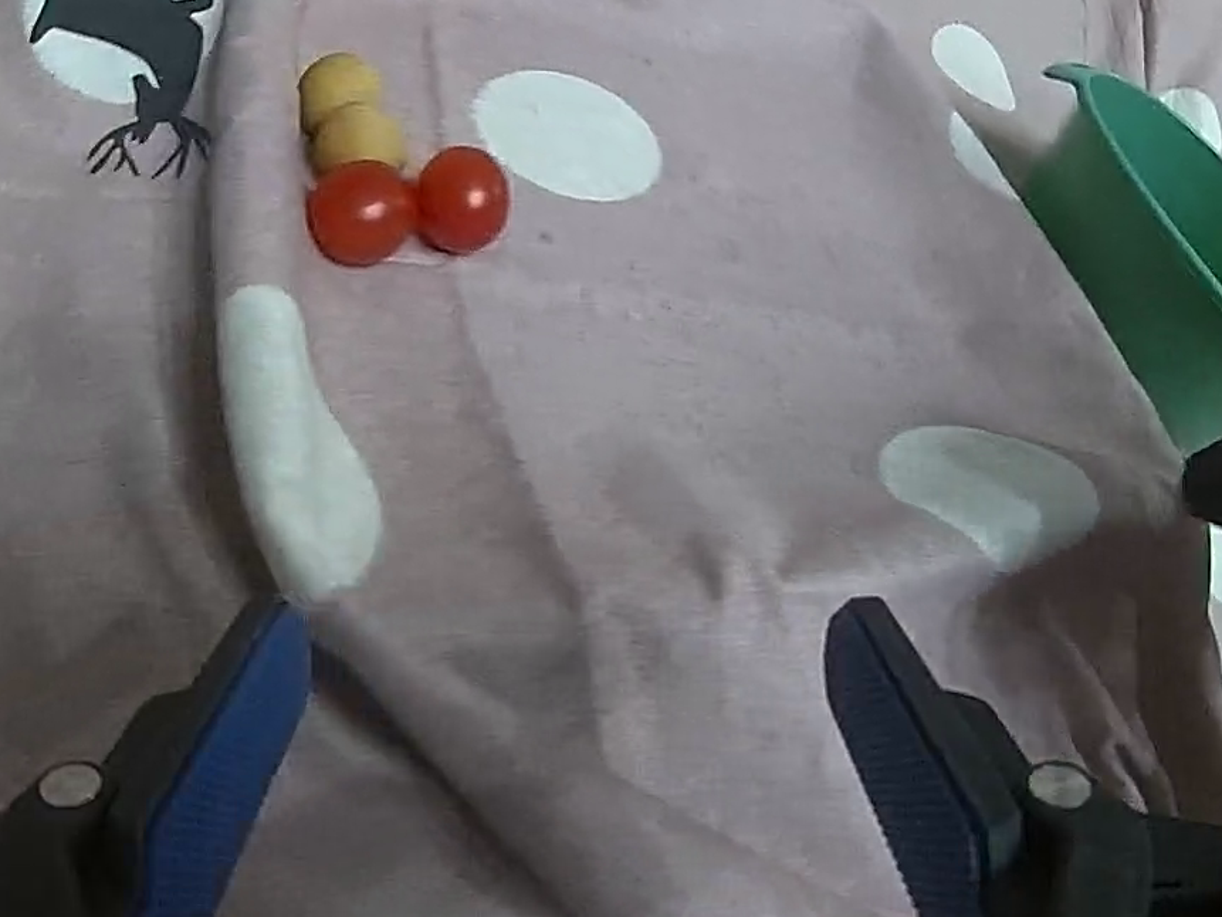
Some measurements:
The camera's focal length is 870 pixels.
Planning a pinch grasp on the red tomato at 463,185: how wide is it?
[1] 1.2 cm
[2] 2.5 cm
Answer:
[2]
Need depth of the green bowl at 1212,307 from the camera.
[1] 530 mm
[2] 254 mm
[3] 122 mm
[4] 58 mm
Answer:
[2]
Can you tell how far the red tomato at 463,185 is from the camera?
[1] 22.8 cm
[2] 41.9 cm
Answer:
[1]
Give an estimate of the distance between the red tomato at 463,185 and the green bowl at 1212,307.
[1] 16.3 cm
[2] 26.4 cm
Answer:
[2]
